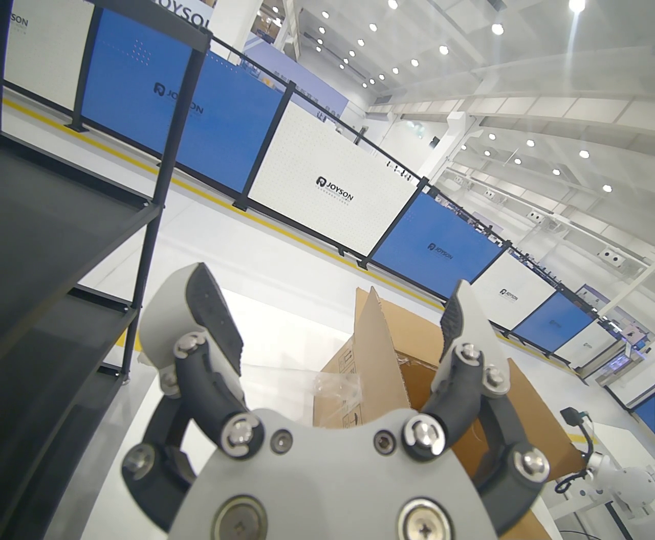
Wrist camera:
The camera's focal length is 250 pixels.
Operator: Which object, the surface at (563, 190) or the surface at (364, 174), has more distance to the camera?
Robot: surface at (563, 190)
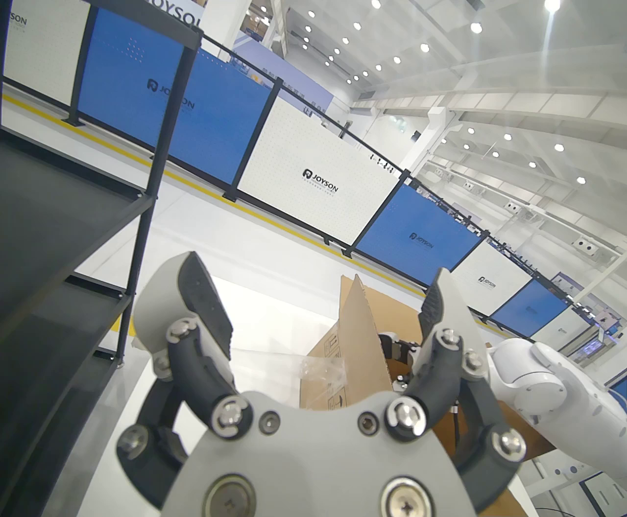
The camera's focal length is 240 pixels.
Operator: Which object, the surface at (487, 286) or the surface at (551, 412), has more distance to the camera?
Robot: surface at (487, 286)
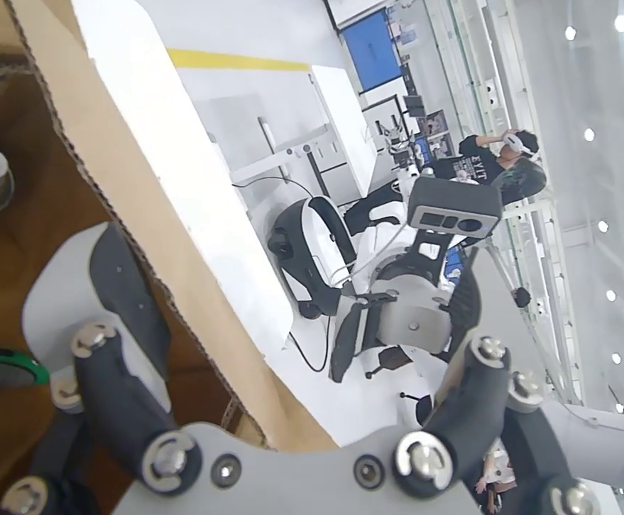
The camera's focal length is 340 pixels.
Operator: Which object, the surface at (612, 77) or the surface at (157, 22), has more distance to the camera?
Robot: surface at (612, 77)
